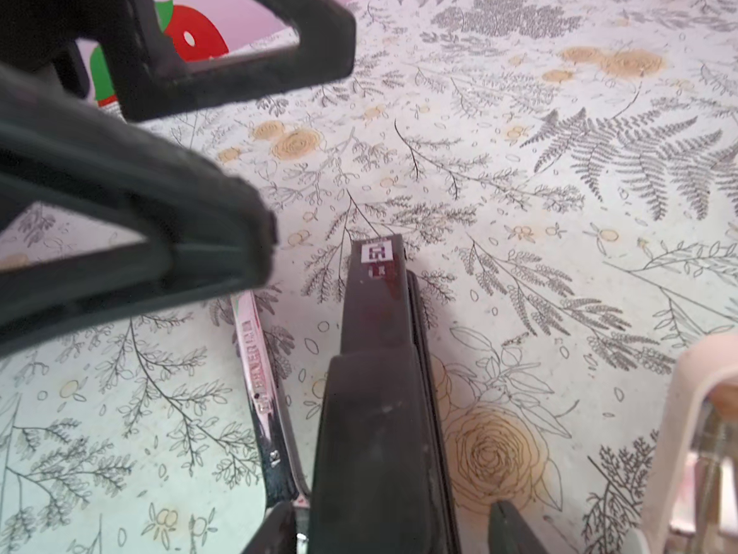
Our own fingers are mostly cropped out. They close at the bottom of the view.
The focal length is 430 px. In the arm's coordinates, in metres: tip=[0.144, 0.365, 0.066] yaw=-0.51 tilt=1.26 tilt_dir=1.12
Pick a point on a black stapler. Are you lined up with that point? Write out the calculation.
Black stapler: at (385, 441)
Going straight down, the gripper lands at: (387, 526)
Error right in the image ≈ 0.001 m
Error up in the image ≈ 0.013 m
Image right, in the arm's axes = (cos(yaw), sin(yaw)) = (cos(-0.51), sin(-0.51)) = (0.873, -0.488)
Image up, in the arm's axes = (-sin(yaw), cos(yaw)) = (0.488, 0.873)
Move = error right * image right + error up * image up = 0.001 * (0.873, -0.488) + 0.013 * (0.488, 0.873) = (0.007, 0.011) m
Goal = tip + move = (0.144, 0.365) + (0.007, 0.011) = (0.151, 0.376) m
Length of the move = sqrt(0.007^2 + 0.011^2) = 0.013 m
Lined up (within 0.02 m)? 0.013 < 0.02, so yes
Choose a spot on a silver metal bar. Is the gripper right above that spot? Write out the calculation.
Silver metal bar: at (263, 388)
Going straight down, the gripper lands at: (387, 526)
Error right in the image ≈ -0.063 m
Error up in the image ≈ 0.070 m
Image right, in the arm's axes = (cos(yaw), sin(yaw)) = (cos(-0.51), sin(-0.51)) = (0.873, -0.488)
Image up, in the arm's axes = (-sin(yaw), cos(yaw)) = (0.488, 0.873)
Move = error right * image right + error up * image up = -0.063 * (0.873, -0.488) + 0.070 * (0.488, 0.873) = (-0.021, 0.092) m
Goal = tip + move = (0.144, 0.365) + (-0.021, 0.092) = (0.123, 0.457) m
Length of the move = sqrt((-0.021)^2 + 0.092^2) = 0.094 m
Lined up (within 0.02 m)? 0.094 >= 0.02, so no
